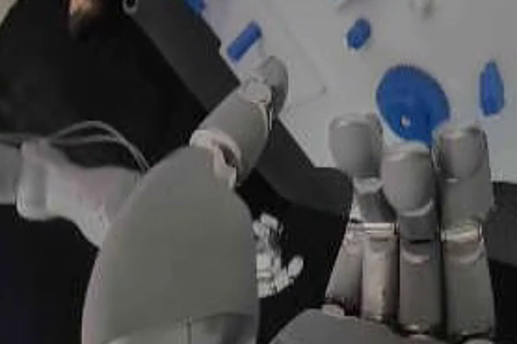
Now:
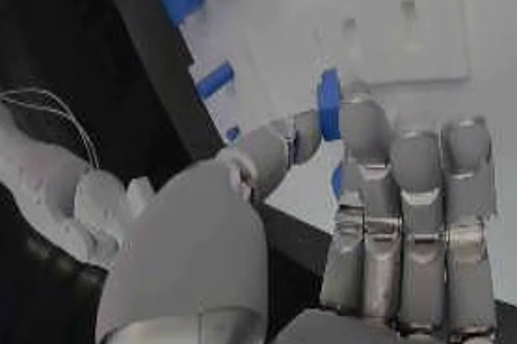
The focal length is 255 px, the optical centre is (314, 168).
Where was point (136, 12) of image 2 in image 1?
[160, 23]
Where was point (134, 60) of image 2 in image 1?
[168, 72]
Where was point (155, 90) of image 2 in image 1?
[193, 94]
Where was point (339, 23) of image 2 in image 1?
out of view
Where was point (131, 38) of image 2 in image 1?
[161, 53]
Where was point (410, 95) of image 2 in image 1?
out of view
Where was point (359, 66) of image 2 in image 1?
out of view
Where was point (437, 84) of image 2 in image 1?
out of view
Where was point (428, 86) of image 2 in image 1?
out of view
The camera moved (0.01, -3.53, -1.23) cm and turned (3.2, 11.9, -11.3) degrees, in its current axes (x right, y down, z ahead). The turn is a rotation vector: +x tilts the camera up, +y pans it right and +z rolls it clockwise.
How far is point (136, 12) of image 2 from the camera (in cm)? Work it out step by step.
Same point in image 1: (160, 23)
Lens distortion: too large to triangulate
Depth ≈ 39.5 cm
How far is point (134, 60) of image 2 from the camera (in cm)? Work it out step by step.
Same point in image 1: (168, 72)
Lens distortion: too large to triangulate
Depth ≈ 52.1 cm
